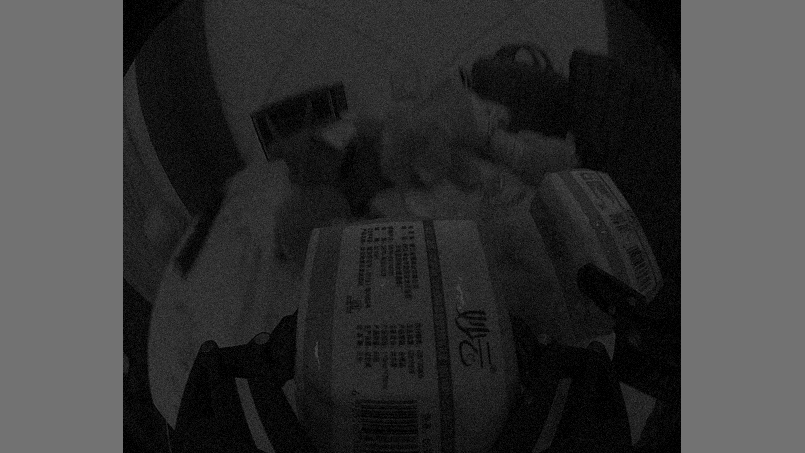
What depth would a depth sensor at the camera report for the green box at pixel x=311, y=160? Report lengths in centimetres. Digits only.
24.3
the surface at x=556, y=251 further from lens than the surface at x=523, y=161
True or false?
false
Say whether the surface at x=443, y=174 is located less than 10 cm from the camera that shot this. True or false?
false
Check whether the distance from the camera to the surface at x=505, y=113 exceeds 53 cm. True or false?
false
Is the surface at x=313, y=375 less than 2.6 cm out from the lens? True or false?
false
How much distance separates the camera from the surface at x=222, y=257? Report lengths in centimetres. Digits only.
30.3
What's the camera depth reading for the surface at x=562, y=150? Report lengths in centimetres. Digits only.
26.5
